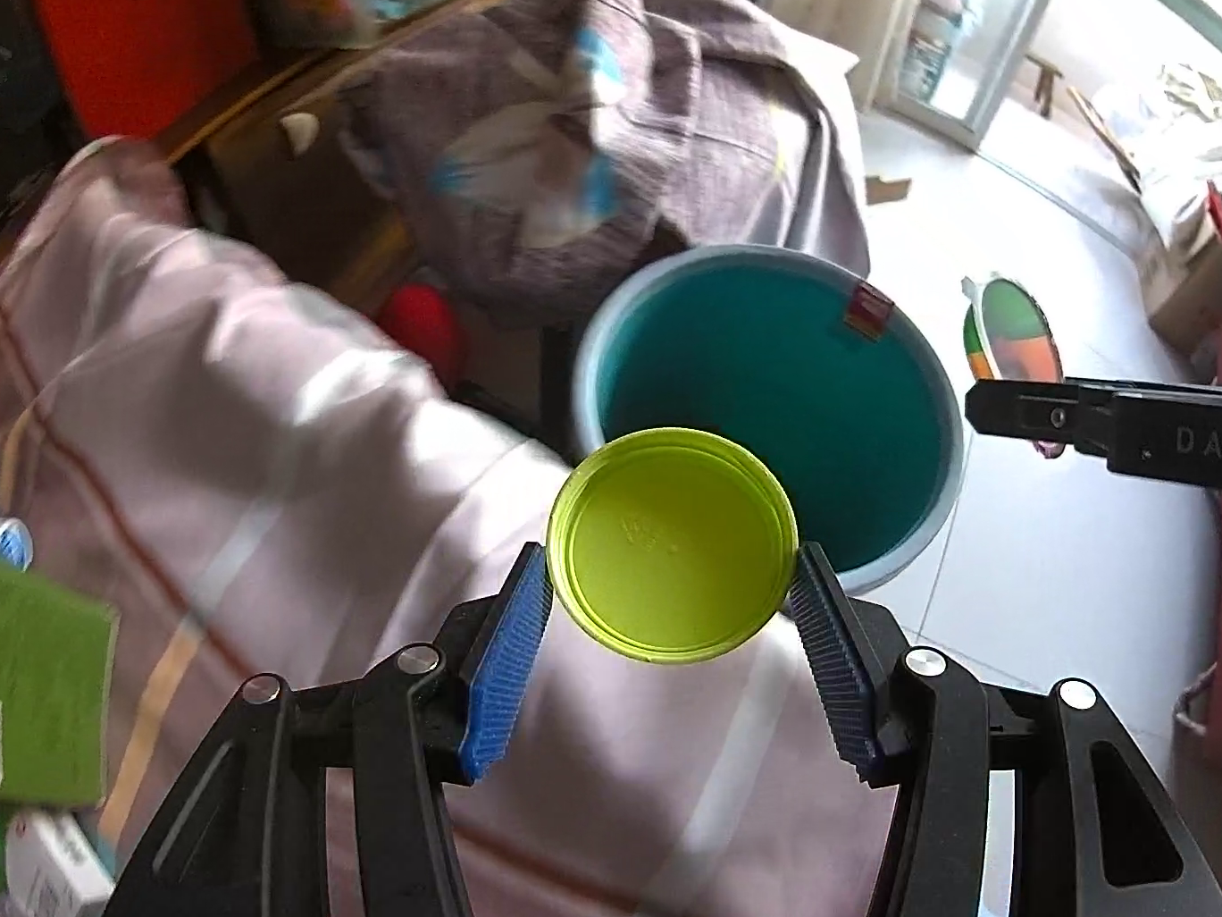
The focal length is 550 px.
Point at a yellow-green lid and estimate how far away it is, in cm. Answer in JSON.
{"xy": [671, 548], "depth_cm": 12.2}
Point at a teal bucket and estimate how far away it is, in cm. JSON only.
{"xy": [740, 341], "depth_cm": 42.5}
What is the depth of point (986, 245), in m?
1.129
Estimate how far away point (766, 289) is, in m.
0.376
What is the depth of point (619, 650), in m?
0.110
